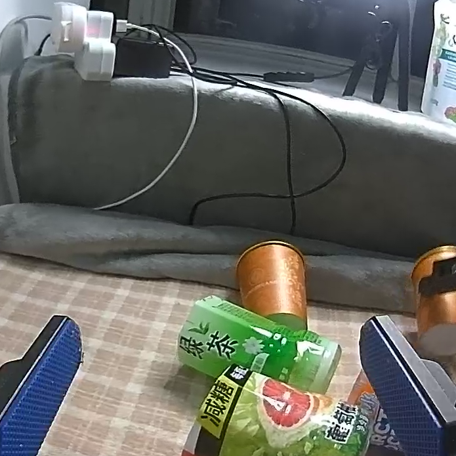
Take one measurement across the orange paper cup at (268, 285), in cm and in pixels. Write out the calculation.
Actual span ≈ 6.4 cm
Edges: (238, 285), (305, 285)
Apparent span = 305 - 238 = 67 px
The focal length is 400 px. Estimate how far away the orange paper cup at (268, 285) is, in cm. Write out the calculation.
Distance = focal length × actual span / apparent span = 400 × 6.4 / 67 = 38.2 cm
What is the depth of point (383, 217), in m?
0.434
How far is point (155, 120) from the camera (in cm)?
42.0
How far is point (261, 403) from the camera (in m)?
0.216
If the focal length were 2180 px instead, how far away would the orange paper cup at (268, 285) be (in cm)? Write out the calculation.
Distance = focal length × actual span / apparent span = 2180 × 6.4 / 67 = 208.2 cm
